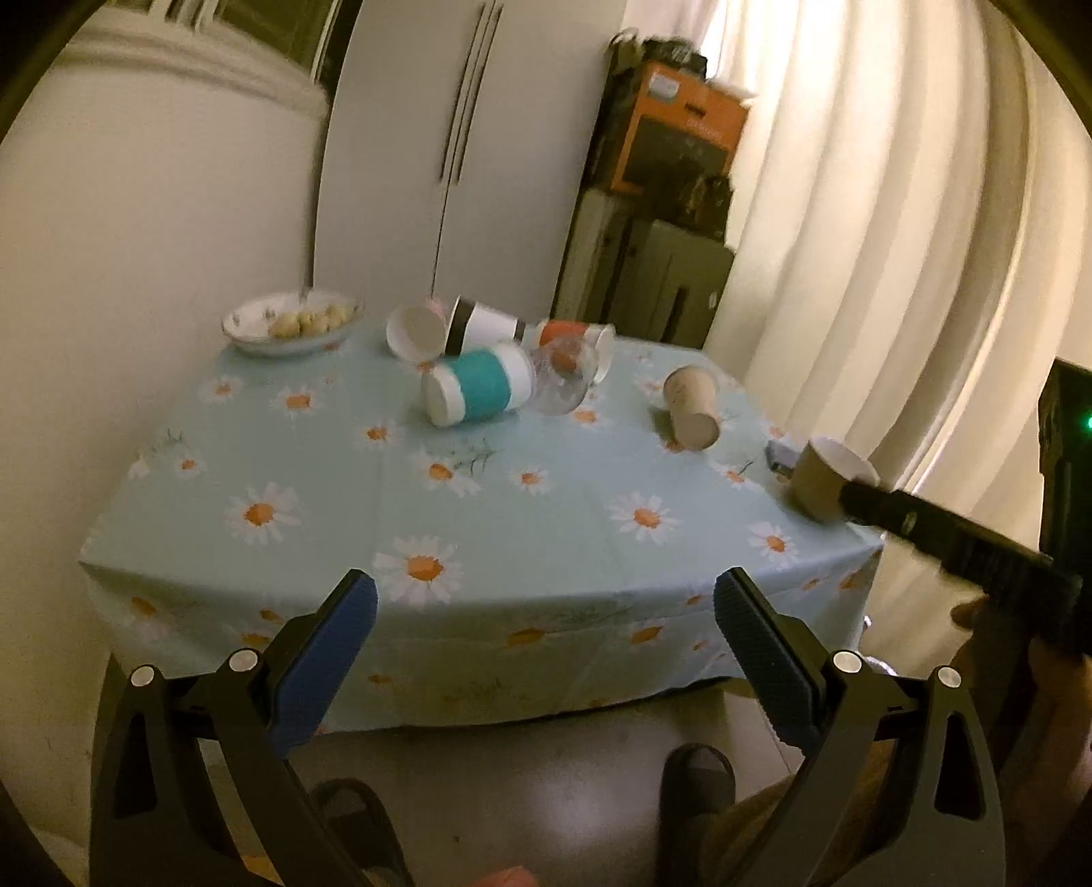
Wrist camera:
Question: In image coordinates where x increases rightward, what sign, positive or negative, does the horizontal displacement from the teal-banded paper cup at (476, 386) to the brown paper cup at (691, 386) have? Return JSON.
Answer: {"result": "positive"}

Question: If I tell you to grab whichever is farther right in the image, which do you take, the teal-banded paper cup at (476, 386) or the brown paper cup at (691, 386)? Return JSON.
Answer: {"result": "the brown paper cup"}

